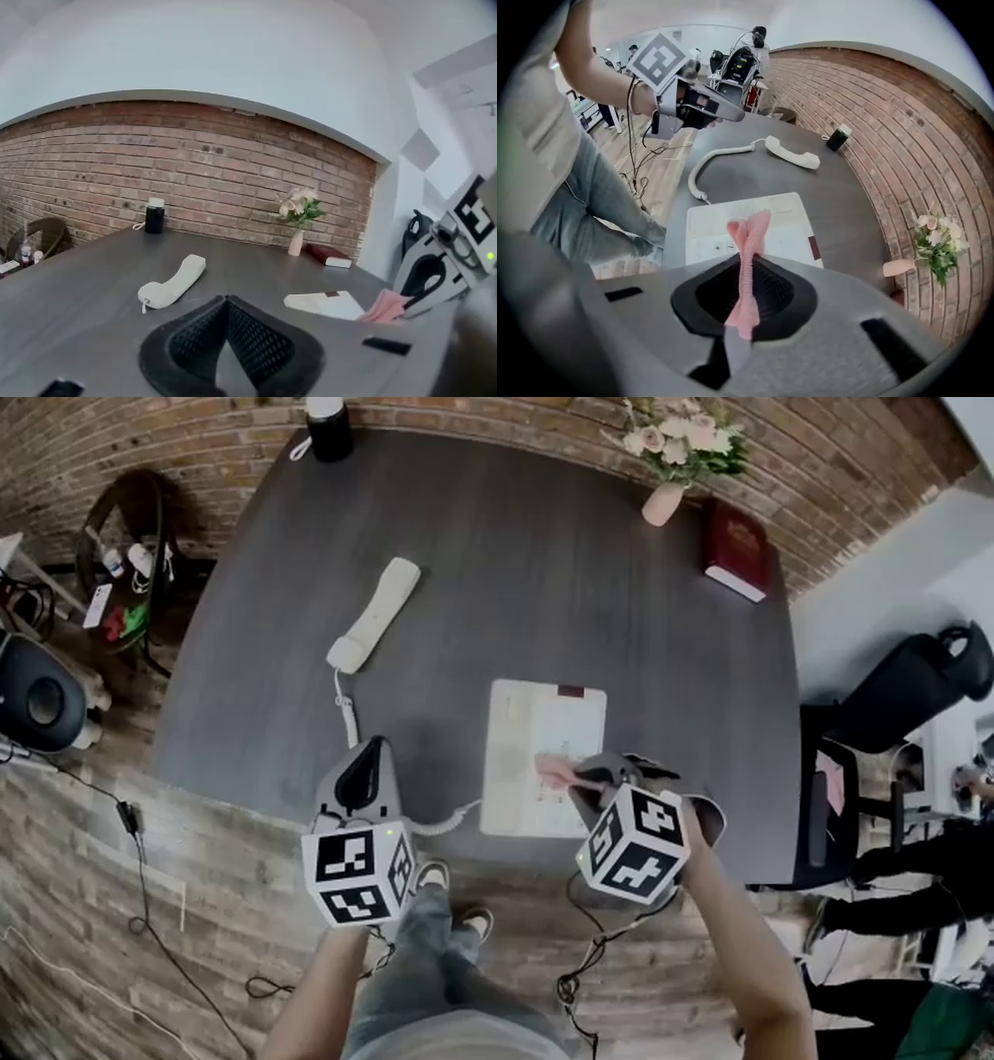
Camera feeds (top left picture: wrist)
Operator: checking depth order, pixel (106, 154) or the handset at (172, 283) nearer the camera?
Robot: handset at (172, 283)
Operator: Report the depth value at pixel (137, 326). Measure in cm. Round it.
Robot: 14
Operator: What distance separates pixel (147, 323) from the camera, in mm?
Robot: 154
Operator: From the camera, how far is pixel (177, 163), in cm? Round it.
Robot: 72
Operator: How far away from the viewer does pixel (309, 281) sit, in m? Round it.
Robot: 0.44
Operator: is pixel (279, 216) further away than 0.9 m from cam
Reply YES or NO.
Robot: NO.
